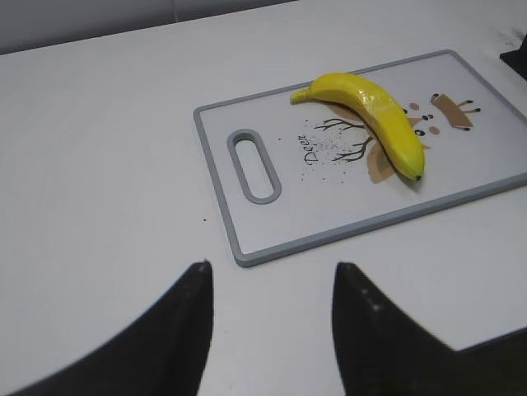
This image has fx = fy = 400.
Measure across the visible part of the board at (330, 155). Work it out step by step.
Physical size ≈ 36.1 cm
Opposite edges: (215, 189), (510, 104)
Size in pixels = √((510 − 215)² + (189 − 104)²) = 307 px
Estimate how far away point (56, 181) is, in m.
0.443
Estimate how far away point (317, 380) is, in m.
0.312
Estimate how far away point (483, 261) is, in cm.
36.8
